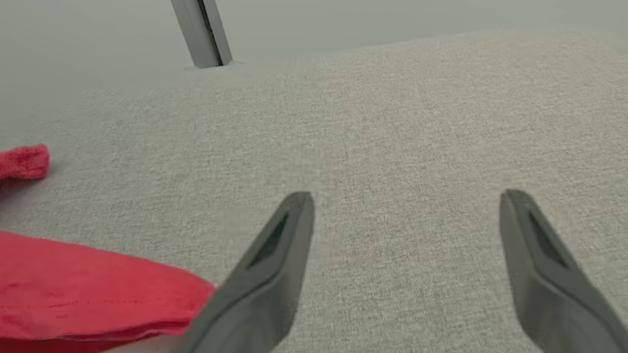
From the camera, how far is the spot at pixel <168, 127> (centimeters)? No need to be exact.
36
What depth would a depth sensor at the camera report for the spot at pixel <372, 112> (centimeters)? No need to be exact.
33
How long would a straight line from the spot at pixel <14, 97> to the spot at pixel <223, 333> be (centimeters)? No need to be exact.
92
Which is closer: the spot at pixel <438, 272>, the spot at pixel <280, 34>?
spot at pixel <438, 272>
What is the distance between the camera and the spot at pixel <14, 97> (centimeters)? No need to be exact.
85
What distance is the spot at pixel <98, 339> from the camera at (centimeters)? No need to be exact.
20
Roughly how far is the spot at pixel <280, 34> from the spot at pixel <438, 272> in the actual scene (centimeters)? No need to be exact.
67
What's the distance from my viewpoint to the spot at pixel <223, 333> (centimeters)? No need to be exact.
7
